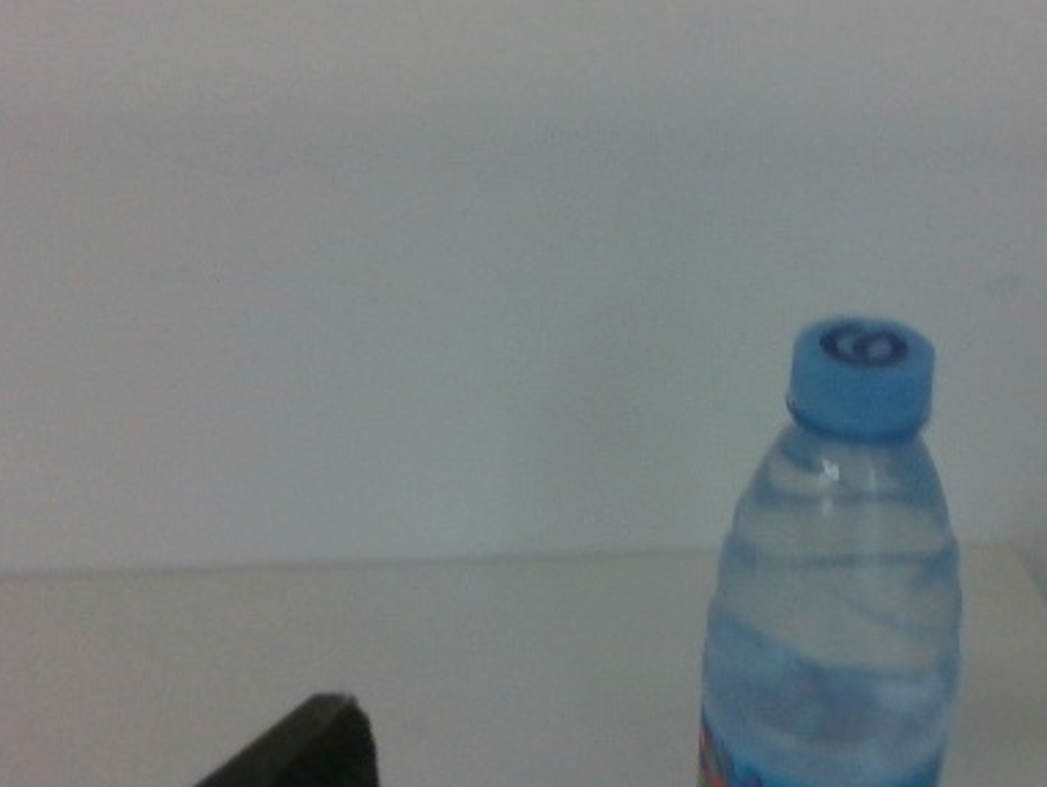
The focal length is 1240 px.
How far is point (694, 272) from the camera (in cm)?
42.1
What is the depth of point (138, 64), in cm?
36.4
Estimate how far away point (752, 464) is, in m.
0.464
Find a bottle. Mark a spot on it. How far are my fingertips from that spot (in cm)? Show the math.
Where the fingertips would meet: pixel (754, 774), depth: about 11.9 cm
Bottle: pixel (831, 637), depth: about 29.0 cm
Forward = object depth - fingertip depth = 29.0 - 11.9 = 17.1 cm
Right of the fingertips: about 2.8 cm
Down from the fingertips: about 1.4 cm
Total distance = sqrt(forward^2 + right^2 + down^2) = sqrt(17.1^2 + 2.8^2 + 1.4^2) = 17.4 cm
